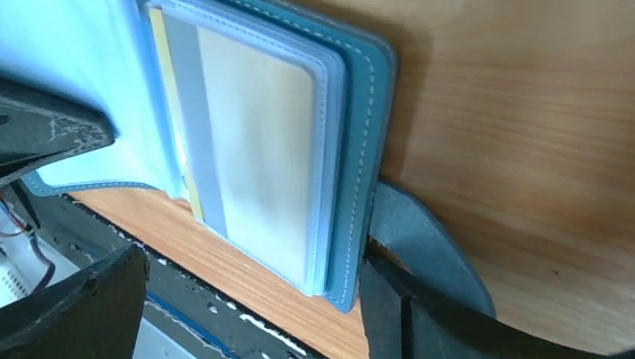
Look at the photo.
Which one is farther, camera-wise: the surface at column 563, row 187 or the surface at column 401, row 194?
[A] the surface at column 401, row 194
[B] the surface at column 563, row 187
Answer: A
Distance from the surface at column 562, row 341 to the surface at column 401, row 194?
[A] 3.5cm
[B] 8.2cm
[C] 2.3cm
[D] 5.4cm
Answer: D
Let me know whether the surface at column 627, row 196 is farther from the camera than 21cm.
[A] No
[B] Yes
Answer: A
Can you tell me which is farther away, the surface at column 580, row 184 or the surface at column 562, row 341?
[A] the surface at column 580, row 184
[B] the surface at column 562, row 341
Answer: B
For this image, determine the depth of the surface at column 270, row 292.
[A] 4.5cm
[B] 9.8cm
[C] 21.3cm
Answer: C
